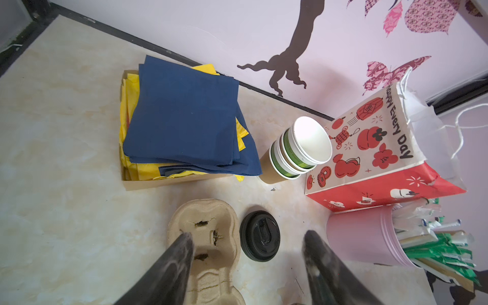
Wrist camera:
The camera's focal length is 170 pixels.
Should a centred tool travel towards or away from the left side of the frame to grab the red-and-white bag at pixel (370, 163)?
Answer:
away from
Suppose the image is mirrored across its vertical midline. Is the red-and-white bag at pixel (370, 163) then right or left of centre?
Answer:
left
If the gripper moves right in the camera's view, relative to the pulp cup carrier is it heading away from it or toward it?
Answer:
away from it
